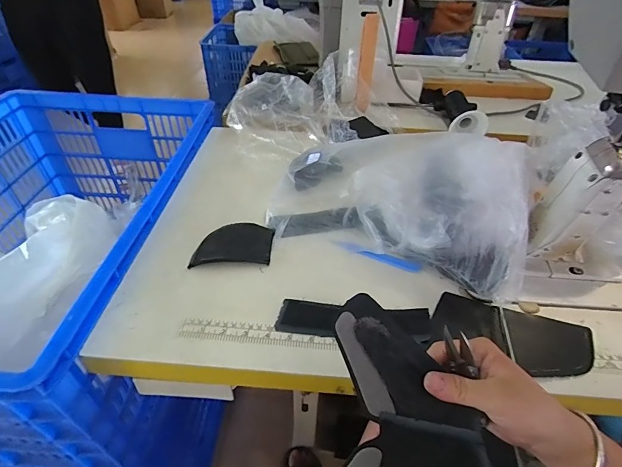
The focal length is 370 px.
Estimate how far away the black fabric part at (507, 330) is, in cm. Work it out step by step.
Endpoints: (430, 320), (594, 360)
True size ~ 19.8 cm
Size in pixels = sqrt((594 - 430)**2 + (360 - 320)**2) = 169 px
Distance from the camera = focal length * true size / size in pixels = 370 * 19.8 / 169 = 43.3 cm
